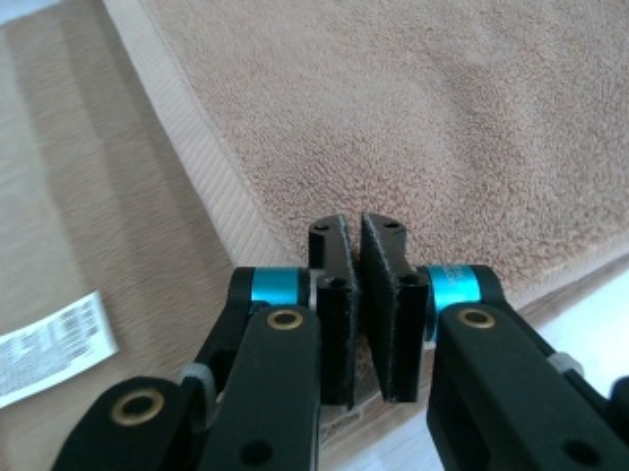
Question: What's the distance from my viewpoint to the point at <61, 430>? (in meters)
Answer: 0.155 m

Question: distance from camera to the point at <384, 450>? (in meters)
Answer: 0.133 m

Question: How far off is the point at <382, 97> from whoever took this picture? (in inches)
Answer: 7.9 in

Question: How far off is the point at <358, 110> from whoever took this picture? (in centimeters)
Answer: 19.6 cm

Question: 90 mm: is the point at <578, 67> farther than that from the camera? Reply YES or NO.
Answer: YES

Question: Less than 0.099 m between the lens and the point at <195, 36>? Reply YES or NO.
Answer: NO

